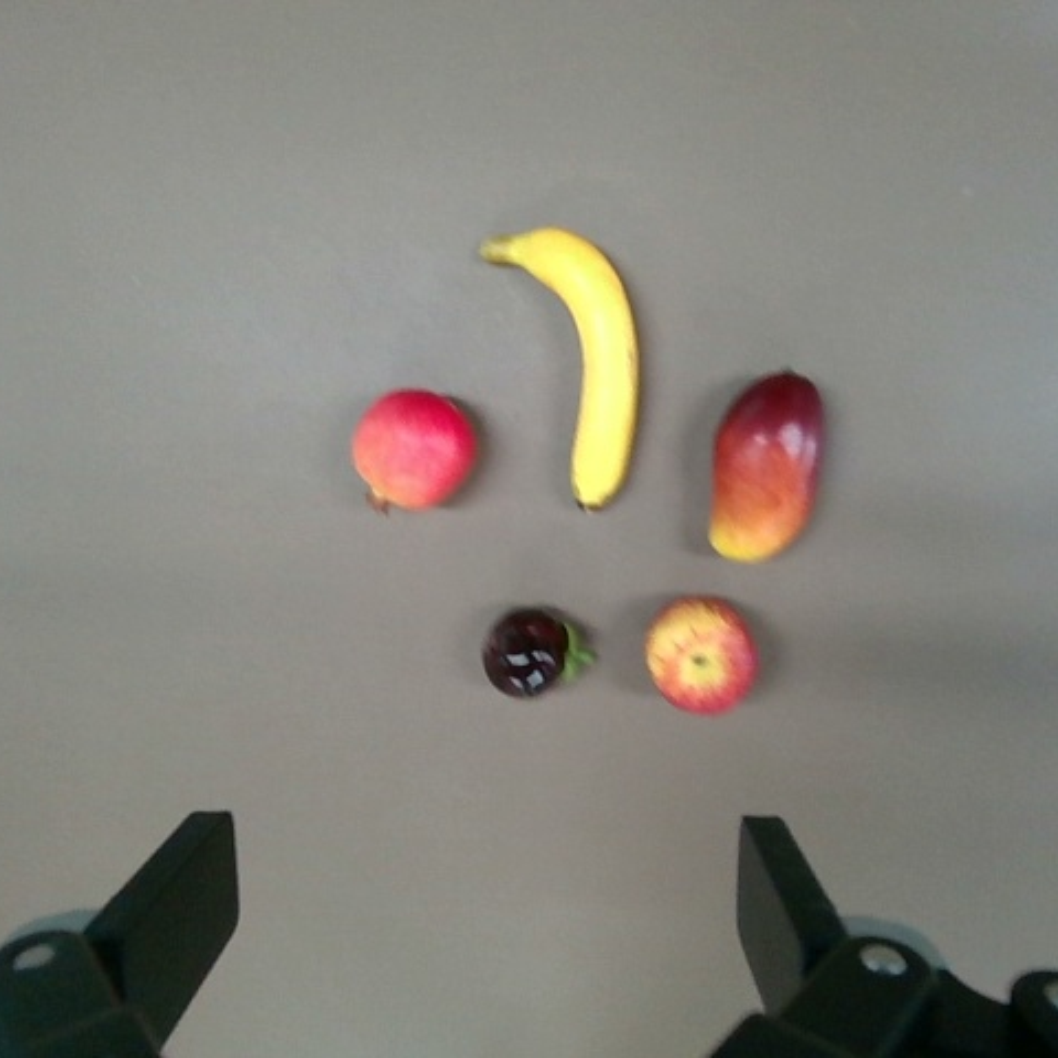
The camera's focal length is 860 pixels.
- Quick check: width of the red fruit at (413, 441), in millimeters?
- 78 mm.
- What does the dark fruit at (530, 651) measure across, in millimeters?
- 63 mm.
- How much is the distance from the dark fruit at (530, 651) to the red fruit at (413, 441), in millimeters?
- 155 mm.
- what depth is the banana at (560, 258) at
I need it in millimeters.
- 544 mm.
